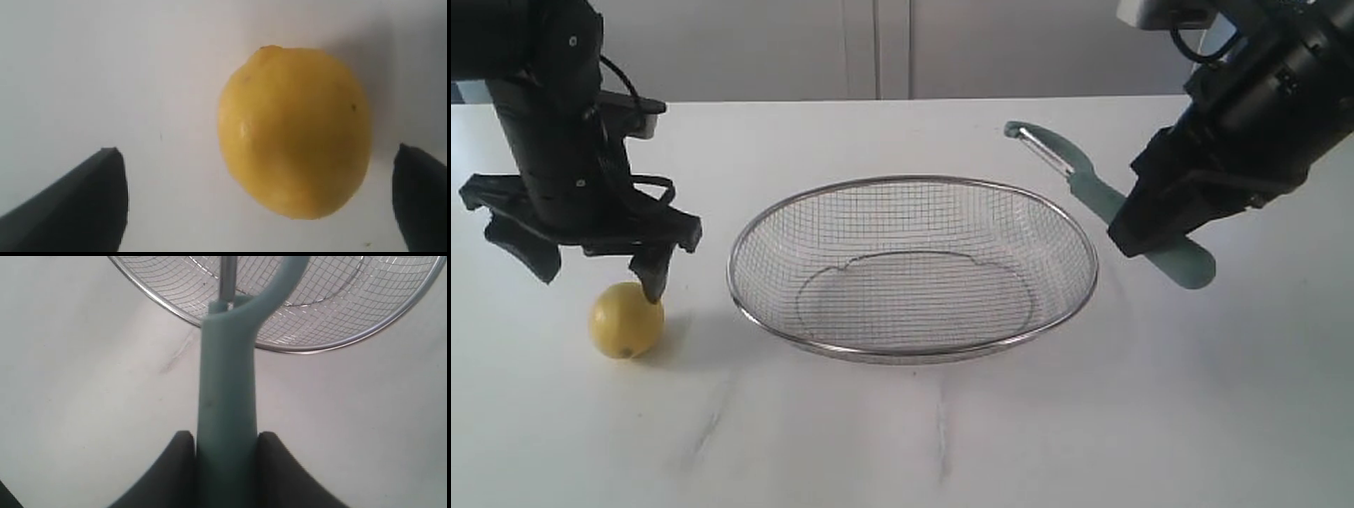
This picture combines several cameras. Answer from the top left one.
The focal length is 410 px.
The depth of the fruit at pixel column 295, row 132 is 13.4 cm.
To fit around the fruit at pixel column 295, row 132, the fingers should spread 5.5 cm.
